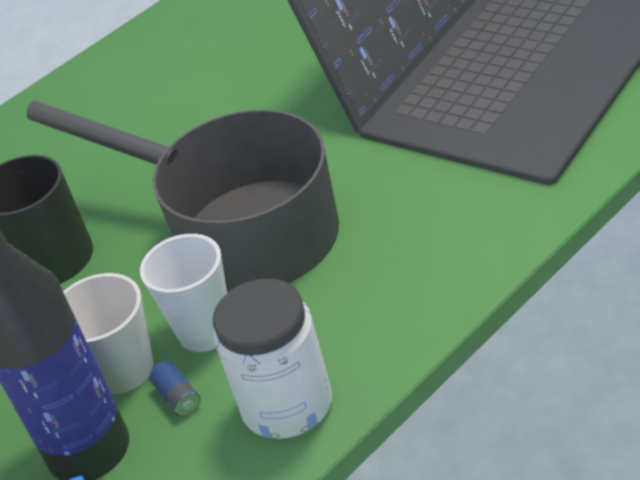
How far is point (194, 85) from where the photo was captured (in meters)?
1.45

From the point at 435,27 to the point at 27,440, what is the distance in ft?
2.16

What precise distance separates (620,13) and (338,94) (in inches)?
13.77

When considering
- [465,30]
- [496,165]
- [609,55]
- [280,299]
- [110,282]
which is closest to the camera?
[280,299]

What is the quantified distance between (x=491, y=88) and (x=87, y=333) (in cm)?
51.3

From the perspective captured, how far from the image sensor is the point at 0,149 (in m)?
1.43

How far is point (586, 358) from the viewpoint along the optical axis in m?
2.02

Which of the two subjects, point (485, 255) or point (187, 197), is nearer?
point (485, 255)

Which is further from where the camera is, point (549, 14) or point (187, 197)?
point (549, 14)

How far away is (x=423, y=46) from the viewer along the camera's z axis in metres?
1.38

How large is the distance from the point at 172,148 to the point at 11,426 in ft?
1.02

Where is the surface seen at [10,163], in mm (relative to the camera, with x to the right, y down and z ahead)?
(-315, -78, 1226)

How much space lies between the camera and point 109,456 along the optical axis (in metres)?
1.03

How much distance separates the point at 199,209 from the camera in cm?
126.2

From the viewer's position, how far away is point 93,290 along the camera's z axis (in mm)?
1101

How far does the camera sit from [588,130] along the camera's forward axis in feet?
4.04

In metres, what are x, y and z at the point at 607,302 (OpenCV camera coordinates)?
(0.503, 0.109, 2.107)
